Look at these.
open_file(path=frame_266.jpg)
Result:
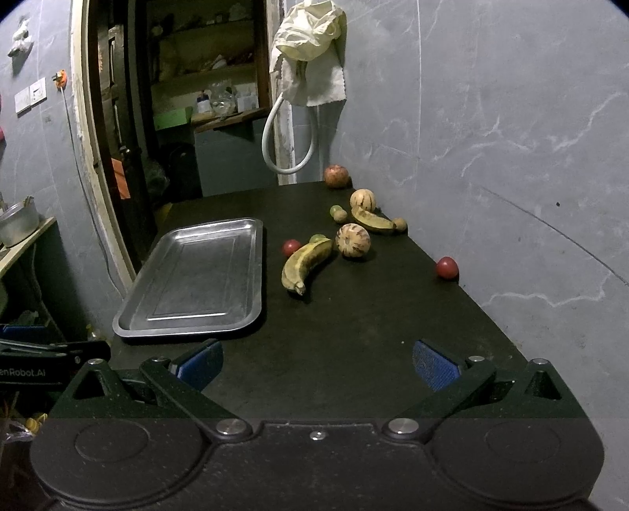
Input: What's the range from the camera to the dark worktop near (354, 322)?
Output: 0.337 m
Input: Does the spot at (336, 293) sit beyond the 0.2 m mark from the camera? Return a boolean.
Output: true
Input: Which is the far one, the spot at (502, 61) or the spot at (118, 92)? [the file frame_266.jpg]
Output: the spot at (118, 92)
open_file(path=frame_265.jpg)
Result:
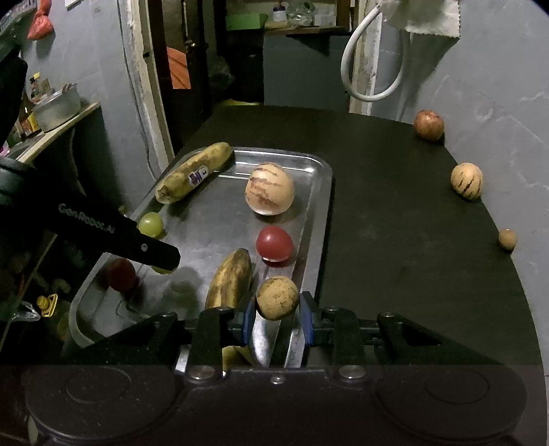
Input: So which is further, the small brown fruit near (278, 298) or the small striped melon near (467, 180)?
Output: the small striped melon
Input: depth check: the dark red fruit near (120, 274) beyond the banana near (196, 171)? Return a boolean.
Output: false
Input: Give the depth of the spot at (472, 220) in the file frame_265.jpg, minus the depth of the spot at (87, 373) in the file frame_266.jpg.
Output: 0.205 m
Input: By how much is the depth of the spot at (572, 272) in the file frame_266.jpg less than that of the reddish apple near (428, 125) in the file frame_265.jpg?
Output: 0.186 m
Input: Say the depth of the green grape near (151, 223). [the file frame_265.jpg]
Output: 0.238 m
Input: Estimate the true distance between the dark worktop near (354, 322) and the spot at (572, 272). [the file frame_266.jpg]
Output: 0.248 m
